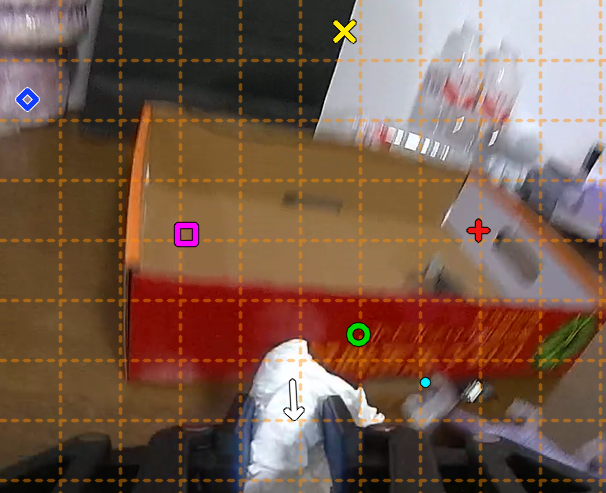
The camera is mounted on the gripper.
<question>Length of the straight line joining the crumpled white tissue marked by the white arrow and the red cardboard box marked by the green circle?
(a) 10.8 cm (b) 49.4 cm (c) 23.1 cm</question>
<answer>(a)</answer>
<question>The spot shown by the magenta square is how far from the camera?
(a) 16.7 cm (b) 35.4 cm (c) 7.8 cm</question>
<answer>(b)</answer>
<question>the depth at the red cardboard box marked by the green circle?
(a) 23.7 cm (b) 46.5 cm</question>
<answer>(a)</answer>
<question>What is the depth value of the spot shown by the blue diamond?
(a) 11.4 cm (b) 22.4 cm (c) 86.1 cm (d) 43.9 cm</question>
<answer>(d)</answer>
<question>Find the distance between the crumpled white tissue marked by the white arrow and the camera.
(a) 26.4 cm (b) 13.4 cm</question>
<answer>(b)</answer>
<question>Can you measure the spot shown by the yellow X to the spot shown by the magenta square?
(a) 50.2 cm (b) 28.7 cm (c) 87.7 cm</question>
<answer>(b)</answer>
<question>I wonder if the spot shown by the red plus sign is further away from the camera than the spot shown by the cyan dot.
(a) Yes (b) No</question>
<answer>(a)</answer>
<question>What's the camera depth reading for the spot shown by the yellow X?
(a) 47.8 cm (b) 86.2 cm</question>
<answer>(a)</answer>
